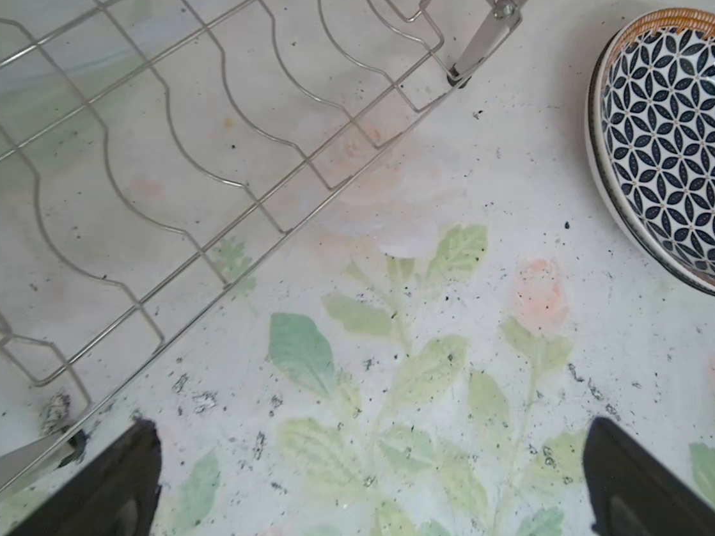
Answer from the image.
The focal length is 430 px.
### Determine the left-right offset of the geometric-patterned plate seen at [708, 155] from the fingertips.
10.4 inches to the right.

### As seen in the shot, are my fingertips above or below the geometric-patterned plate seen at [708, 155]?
Below.

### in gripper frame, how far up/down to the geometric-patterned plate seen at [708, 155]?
1.3 inches down.

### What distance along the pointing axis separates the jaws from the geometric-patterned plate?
10.2 inches.

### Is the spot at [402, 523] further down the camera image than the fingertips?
Yes.

